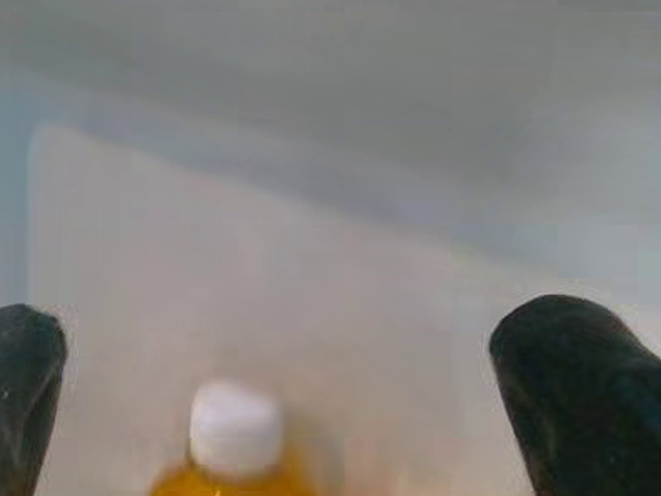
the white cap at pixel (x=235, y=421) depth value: 20 cm
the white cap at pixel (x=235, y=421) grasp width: 3 cm
